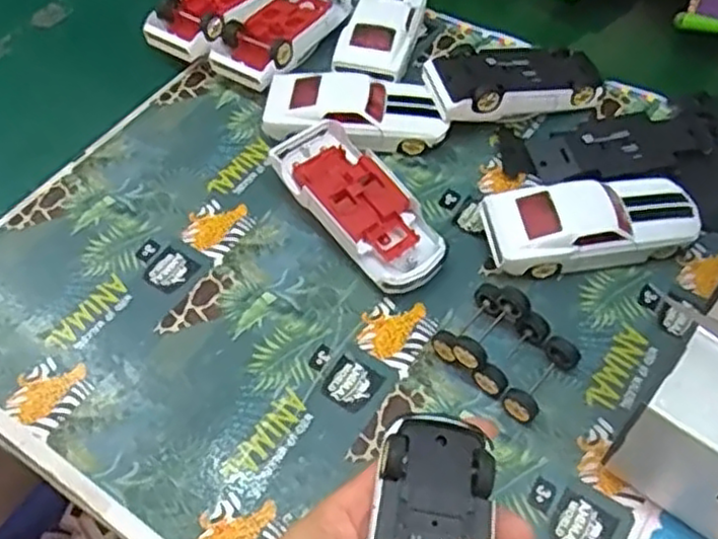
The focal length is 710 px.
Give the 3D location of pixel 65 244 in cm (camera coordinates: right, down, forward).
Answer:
(-19.4, -1.6, 47.1)

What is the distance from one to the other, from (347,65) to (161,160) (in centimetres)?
15.3

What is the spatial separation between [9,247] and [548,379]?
0.356 meters

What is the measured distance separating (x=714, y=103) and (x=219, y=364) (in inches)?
15.51

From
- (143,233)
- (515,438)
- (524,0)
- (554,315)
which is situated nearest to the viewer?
(515,438)

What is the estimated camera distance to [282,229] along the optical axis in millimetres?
471

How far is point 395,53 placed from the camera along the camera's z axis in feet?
1.732

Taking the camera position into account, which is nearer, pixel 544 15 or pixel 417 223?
pixel 417 223

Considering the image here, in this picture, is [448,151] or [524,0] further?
[524,0]

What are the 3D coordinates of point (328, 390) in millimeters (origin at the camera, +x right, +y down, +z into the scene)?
(-18, 69, 405)

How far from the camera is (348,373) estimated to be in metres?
0.411

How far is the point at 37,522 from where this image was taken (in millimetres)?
1070

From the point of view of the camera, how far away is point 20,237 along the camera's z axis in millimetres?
479

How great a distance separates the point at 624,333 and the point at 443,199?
14.5 centimetres

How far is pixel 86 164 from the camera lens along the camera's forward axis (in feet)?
1.681

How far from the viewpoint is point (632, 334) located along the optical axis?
0.424 m

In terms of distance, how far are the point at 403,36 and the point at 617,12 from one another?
23.5 centimetres

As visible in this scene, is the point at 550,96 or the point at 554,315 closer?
the point at 554,315

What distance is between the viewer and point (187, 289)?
0.446 m

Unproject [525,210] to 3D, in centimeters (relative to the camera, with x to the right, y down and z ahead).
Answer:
(10.2, -3.6, 43.7)

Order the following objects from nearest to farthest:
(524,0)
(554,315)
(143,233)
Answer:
(554,315)
(143,233)
(524,0)

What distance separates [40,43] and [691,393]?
0.563 metres

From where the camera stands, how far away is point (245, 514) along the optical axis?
36.7cm
